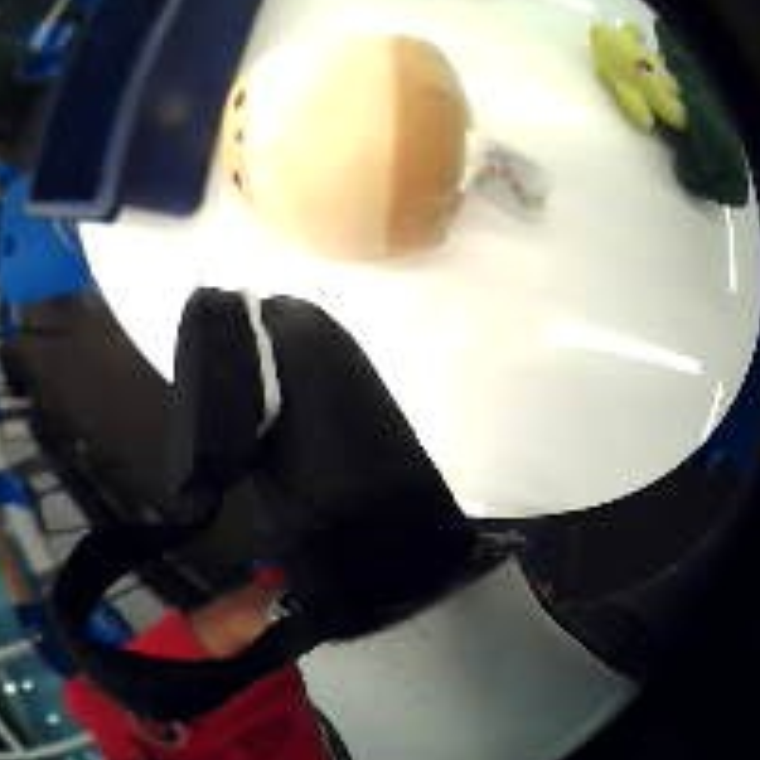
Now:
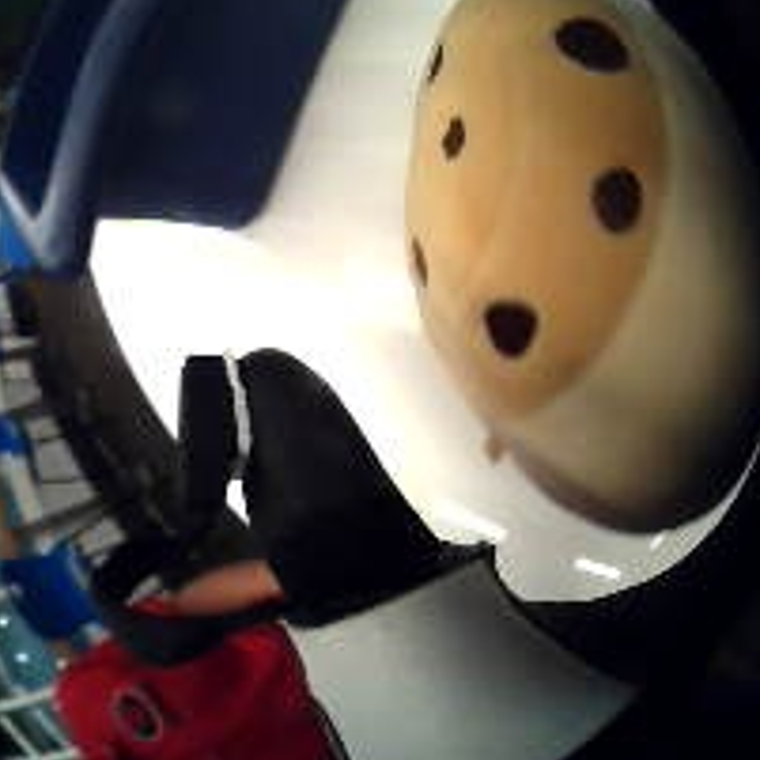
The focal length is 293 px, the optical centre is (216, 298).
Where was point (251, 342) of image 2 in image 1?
[194, 276]
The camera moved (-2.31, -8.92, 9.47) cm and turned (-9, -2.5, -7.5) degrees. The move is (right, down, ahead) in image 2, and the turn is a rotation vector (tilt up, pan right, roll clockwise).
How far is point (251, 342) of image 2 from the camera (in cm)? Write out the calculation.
Match in image 1: (194, 276)
Lens distortion: small
With the camera's turn undone = (194, 276) rotated by (9, 2.5, 7.5) degrees = (213, 227)
Disparity in y = 227 - 342 = -115 px
Pixels from centre = 227 - 298 = -71 px
Depth = (focal length * move down - pixels from centre * move ahead) / disparity = (293 * (-8.92) - (-71) * 9.47) / (-115) = (-2613.56 - (-672.37)) / (-115) = -1941.19 / (-115) = 16.9 cm
